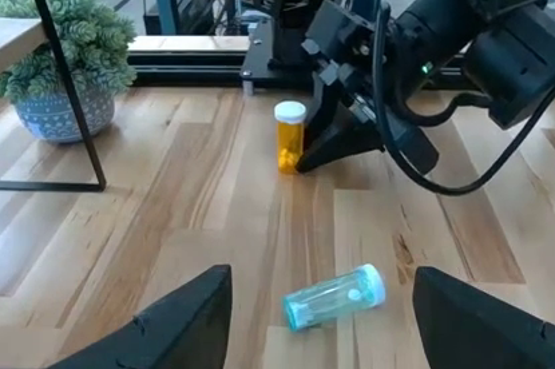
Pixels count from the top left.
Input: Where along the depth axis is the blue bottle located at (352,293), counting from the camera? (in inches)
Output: 10.9in
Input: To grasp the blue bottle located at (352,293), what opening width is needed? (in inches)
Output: 0.9in
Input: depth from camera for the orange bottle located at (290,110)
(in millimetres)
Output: 373mm
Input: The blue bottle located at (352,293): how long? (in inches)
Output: 2.5in
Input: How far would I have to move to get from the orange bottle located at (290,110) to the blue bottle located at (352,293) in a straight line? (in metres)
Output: 0.174m
